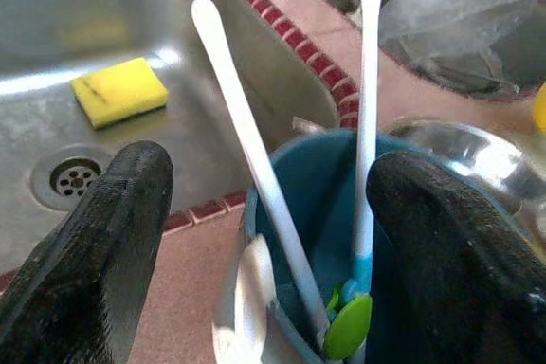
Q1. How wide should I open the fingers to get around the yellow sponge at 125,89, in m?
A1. 0.093 m

